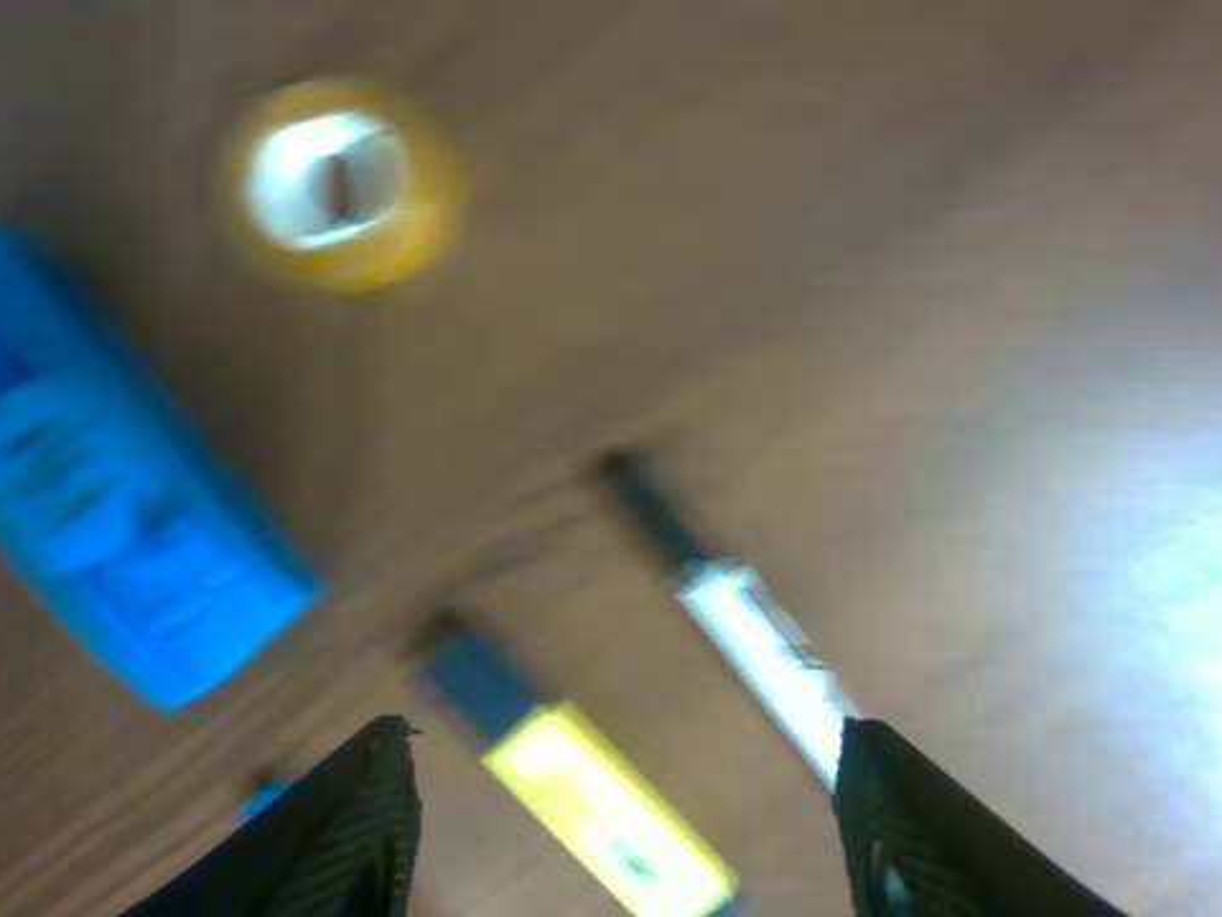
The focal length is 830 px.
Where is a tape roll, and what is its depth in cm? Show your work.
Location: (342, 194)
Edge pixels: (228, 162), (460, 208)
Span in pixels = √((460 − 228)² + (208 − 162)²) = 237 px
Physical span ≈ 7.4 cm
Depth = focal length × physical span / span in pixels = 830 × 7.4 / 237 = 25.9 cm
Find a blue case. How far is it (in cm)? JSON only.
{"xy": [31, 408], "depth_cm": 23.2}
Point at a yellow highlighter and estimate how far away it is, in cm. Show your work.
Location: (551, 760)
Edge pixels: (537, 818), (609, 746)
Span in pixels = √((609 − 537)² + (818 − 746)²) = 102 px
Physical span ≈ 2.9 cm
Depth = focal length × physical span / span in pixels = 830 × 2.9 / 102 = 23.6 cm
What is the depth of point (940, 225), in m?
0.228
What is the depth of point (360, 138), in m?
0.225
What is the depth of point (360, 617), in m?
0.256
